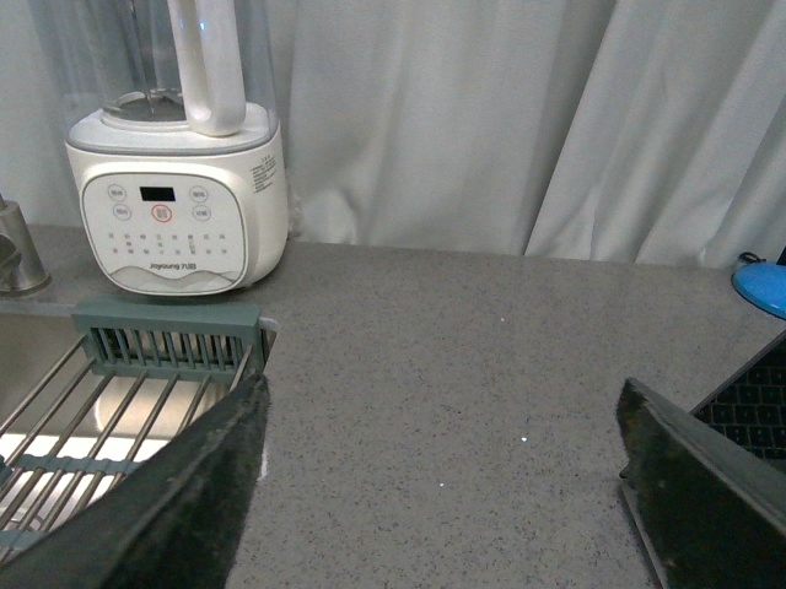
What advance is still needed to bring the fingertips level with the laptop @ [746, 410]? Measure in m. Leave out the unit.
0.120

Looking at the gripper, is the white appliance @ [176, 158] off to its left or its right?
left

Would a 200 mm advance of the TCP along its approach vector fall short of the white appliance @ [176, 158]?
Yes.

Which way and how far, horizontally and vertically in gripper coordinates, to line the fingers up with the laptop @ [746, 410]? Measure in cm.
18.2 right, 11.7 down

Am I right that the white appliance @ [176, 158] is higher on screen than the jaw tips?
Yes.

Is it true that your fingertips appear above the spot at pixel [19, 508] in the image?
Yes.

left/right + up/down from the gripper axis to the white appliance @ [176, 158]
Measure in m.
0.206 left, 0.043 down

